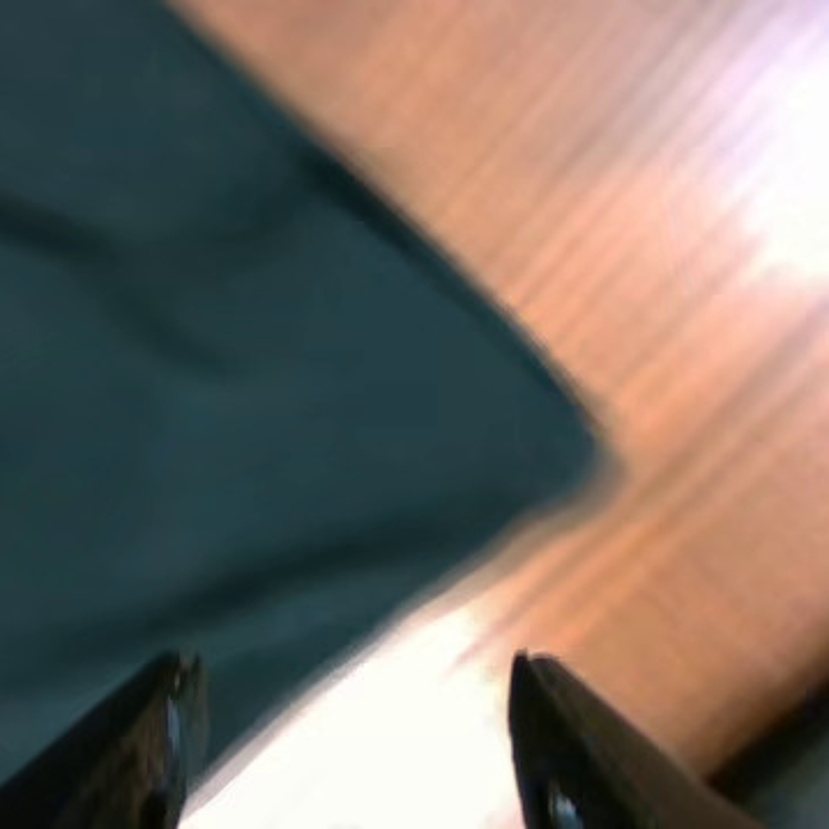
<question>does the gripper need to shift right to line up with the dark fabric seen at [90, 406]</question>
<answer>No.</answer>
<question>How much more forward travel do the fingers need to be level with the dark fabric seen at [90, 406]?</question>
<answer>0.114 meters forward.</answer>
